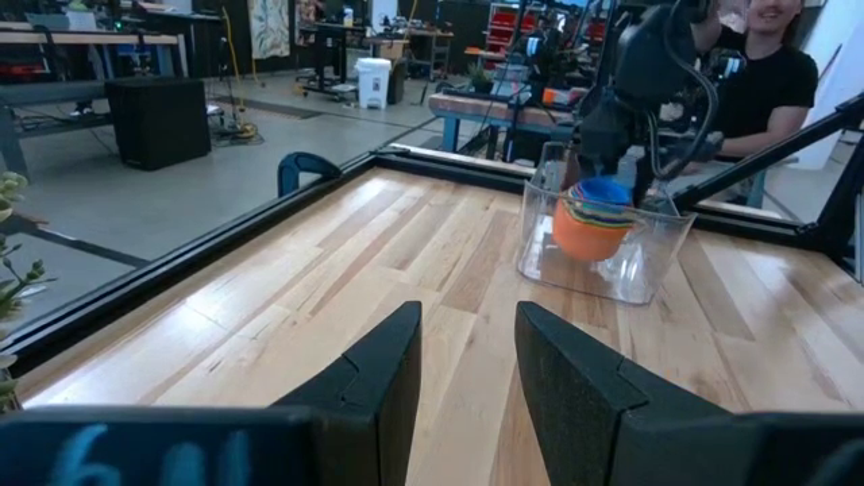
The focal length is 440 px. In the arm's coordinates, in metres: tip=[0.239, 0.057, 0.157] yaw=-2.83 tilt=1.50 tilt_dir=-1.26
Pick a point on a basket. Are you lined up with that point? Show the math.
Basket: pixel (635, 257)
Spot straight below the gripper: below the picture
Offset right in the picture ≈ 0.199 m
Offset up in the picture ≈ 0.306 m
Picture right, in the arm's axes = (cos(yaw), sin(yaw)) = (cos(-2.83), sin(-2.83)) = (-0.952, -0.307)
Picture up, in the arm's axes = (-sin(yaw), cos(yaw)) = (0.307, -0.952)
Move = offset right × picture right + offset up × picture up = 0.199 × (-0.952, -0.307) + 0.306 × (0.307, -0.952) = (-0.096, -0.352) m
Target = tip + move = (0.239, 0.057) + (-0.096, -0.352) = (0.143, -0.295) m
Distance to move = √((-0.096)² + (-0.352)²) = 0.365 m
Lined up (within 0.02 m)? 0.365 ≥ 0.02, so no
